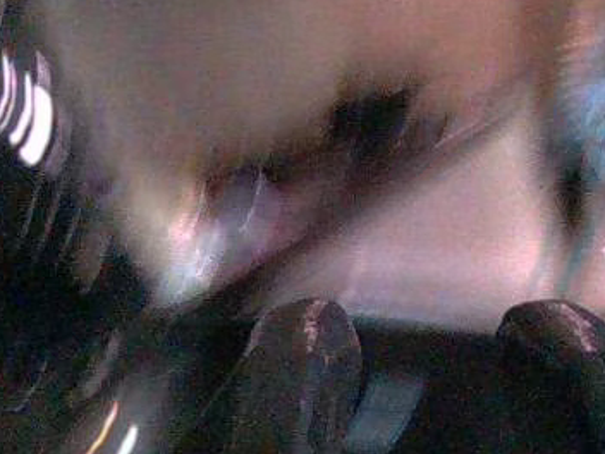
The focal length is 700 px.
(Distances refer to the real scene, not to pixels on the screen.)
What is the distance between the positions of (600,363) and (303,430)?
34mm

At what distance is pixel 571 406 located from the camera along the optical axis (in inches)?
2.81

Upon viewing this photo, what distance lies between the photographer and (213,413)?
74 millimetres

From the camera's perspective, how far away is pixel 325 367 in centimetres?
7.6

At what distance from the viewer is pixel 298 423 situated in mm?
72

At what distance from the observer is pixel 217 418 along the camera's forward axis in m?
0.072

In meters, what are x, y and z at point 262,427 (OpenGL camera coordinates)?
(-0.004, -0.020, -0.071)

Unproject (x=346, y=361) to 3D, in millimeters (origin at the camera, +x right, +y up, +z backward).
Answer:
(5, -16, -84)

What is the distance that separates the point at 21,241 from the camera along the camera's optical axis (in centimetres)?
46.8

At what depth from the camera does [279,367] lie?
0.255 ft

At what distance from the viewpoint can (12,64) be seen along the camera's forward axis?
47.2 cm

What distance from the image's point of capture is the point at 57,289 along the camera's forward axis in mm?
479

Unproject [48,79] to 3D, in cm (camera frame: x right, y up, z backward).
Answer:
(-17.3, 10.1, -50.5)
